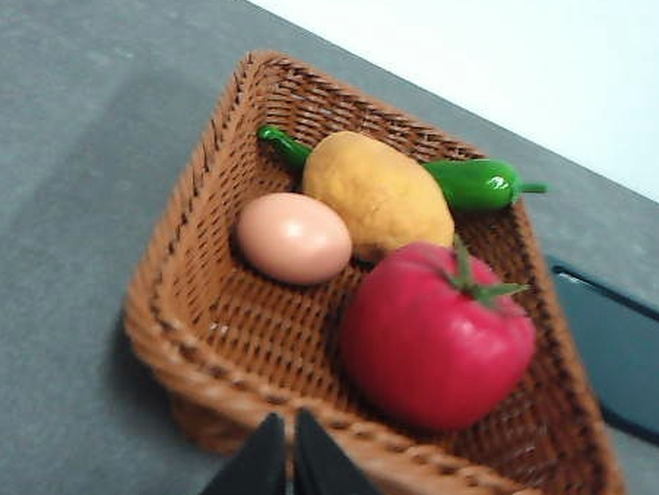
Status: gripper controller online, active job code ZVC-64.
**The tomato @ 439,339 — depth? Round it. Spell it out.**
Twenty-six centimetres.

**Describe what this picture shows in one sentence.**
A brown wicker basket on a grey surface holds an egg, a yellowish potato-like item, a red tomato and green pepper-like vegetables, with dark gripper tips at the bottom edge.

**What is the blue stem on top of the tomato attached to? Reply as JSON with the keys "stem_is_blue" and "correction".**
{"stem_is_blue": false, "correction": "The stem on top of the tomato is green, not blue."}

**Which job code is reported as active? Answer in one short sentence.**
The active job code is ZVC-64.

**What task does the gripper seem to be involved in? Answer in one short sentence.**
It seems to be picking or placing food items in a wicker basket.

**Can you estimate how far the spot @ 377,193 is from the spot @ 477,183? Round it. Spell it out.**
Nine centimetres.

